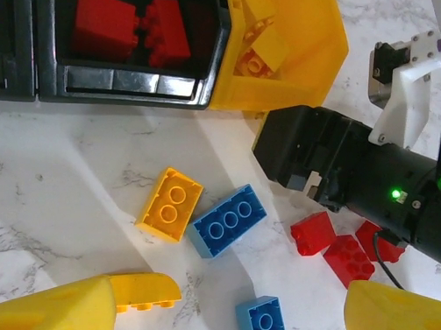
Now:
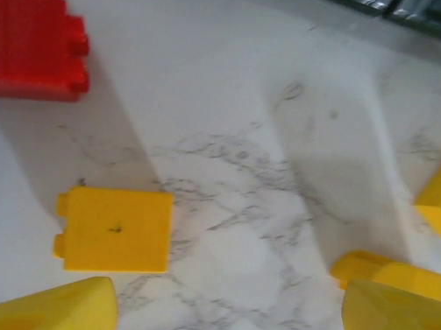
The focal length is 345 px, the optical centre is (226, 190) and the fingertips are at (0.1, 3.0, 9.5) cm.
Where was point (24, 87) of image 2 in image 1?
out of view
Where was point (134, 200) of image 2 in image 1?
out of view
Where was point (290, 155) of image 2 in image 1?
[5, 220]
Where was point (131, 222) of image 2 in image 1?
out of view
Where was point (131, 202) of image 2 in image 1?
out of view
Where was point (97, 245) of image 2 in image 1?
out of view
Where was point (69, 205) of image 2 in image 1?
out of view
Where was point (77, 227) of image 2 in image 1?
out of view
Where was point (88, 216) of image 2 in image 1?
out of view
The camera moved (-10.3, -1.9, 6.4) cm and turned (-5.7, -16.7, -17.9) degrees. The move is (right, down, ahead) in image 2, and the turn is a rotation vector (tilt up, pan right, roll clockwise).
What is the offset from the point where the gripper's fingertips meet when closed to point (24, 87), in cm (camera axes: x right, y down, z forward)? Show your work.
Same point in image 1: out of view, so can't triangulate
Depth ~ 13.0 cm
Right of the camera = (x - centre x) * depth / focal length = (24 - 226) * 13.0 / 345 = -7.6 cm
Down from the camera = (y - centre y) * depth / focal length = (87 - 190) * 13.0 / 345 = -3.9 cm
Offset = (right, down, depth) - fingertips = (-7.6, -3.9, 13.0) - (0.1, 3.0, 9.5) = (-7.7, -6.9, 3.5) cm
If I closed now, would that point be between the fingertips? no
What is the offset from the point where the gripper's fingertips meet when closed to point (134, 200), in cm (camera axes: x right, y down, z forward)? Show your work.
Same point in image 1: out of view, so can't triangulate
Depth ~ 13.2 cm
Right of the camera = (x - centre x) * depth / focal length = (134 - 226) * 13.2 / 345 = -3.5 cm
Down from the camera = (y - centre y) * depth / focal length = (200 - 190) * 13.2 / 345 = 0.4 cm
Offset = (right, down, depth) - fingertips = (-3.5, 0.4, 13.2) - (0.1, 3.0, 9.5) = (-3.6, -2.6, 3.7) cm
If I closed now, would that point be between the fingertips? no
